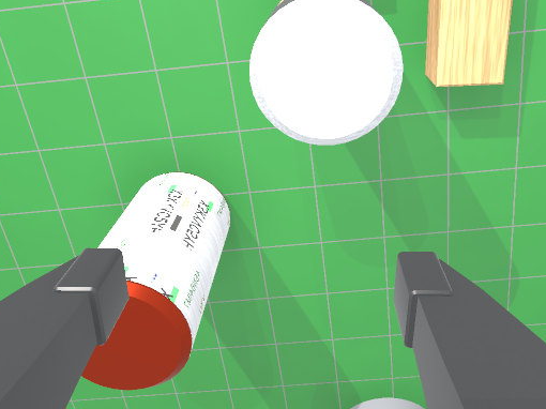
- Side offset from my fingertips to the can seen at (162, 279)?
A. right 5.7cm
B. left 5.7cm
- B.
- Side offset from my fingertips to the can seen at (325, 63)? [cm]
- Right 1.7cm
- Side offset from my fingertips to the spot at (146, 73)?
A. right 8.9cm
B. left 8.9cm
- B.
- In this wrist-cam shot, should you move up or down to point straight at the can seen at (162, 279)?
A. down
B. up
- A.
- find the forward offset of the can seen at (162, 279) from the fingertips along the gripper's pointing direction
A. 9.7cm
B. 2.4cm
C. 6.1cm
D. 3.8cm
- A.
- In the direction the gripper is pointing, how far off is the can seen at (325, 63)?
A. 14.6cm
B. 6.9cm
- B.
